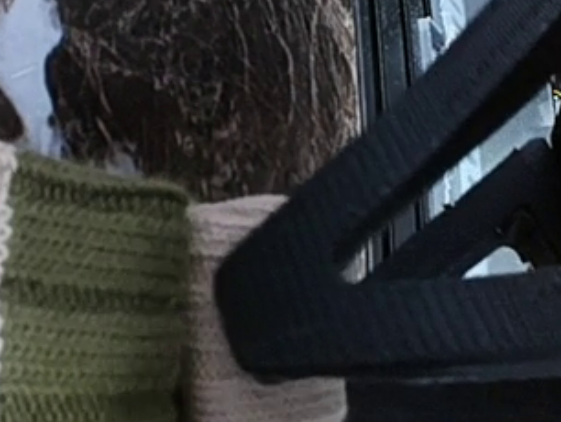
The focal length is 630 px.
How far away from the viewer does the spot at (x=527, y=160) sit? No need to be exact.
0.12 m.
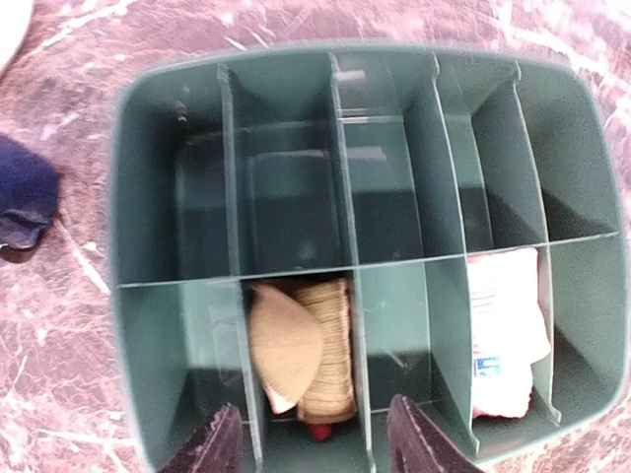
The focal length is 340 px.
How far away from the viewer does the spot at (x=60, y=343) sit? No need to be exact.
0.22 m.
